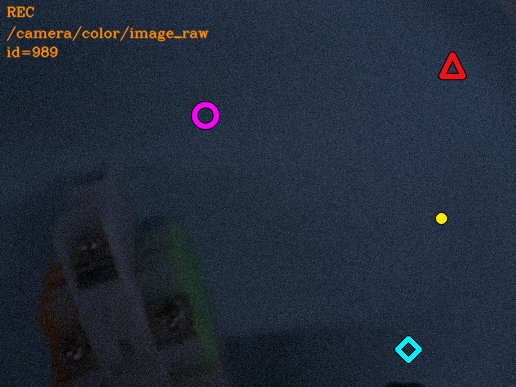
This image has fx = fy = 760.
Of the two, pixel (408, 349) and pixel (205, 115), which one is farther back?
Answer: pixel (408, 349)
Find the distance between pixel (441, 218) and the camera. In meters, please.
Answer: 0.193
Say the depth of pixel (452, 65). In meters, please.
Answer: 0.177
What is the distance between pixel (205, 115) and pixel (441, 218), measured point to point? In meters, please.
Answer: 0.067
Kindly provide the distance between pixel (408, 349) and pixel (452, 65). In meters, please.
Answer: 0.077
